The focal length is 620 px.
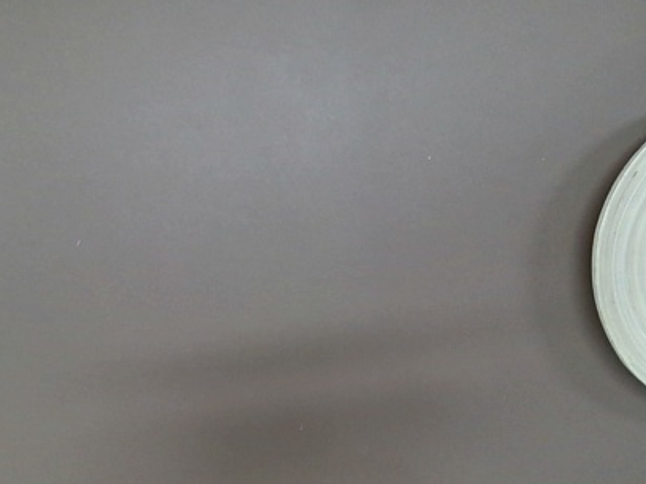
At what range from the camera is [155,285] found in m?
0.565

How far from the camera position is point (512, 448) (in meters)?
0.587

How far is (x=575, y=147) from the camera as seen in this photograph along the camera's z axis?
574mm

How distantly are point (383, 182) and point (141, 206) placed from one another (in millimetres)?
223

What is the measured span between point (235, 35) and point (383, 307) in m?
0.281

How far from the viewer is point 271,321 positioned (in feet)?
1.873

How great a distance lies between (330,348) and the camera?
0.575 metres

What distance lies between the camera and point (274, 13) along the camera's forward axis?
55.6 cm

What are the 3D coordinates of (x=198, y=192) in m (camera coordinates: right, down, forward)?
(-0.115, -0.045, 0.562)

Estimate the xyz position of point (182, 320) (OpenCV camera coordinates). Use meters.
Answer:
(-0.132, 0.074, 0.568)

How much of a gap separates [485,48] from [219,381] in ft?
1.272

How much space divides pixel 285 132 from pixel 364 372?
235mm

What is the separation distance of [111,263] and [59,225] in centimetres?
6.0

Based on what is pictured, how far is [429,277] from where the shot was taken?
22.62 inches

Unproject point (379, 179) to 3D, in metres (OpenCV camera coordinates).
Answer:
(0.050, -0.056, 0.568)

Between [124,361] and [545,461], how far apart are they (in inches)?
16.30

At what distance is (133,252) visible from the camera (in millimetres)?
563

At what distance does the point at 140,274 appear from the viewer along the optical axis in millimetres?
564
